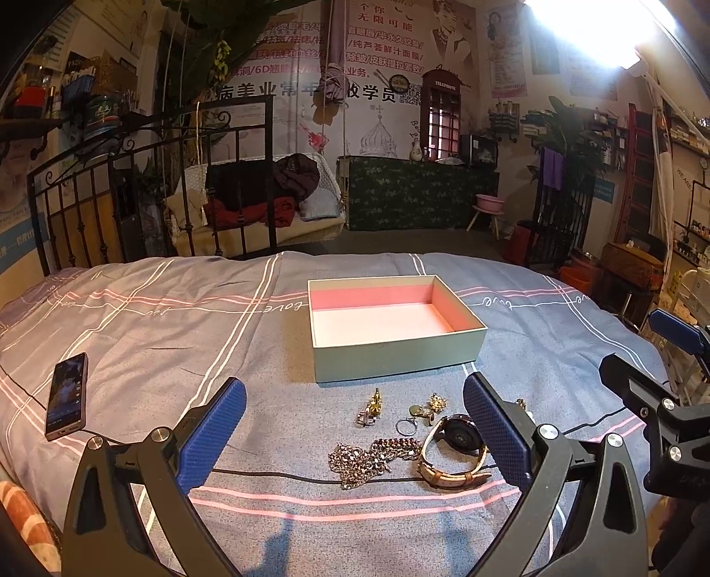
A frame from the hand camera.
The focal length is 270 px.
The distance from the camera to pixel (x=395, y=78) is 7.5 feet.
The image puts pixel (x=384, y=268) at a depth of 1.8 feet.
Measured from the camera, pixel (x=281, y=297) is 1.5 feet away.
The vector from pixel (x=337, y=196) to pixel (x=384, y=268) has a length of 4.3 feet.
The range from the camera to pixel (x=508, y=107) is 7.4 feet.
From the viewpoint of this photo, pixel (x=187, y=107) is 2.2 feet away.
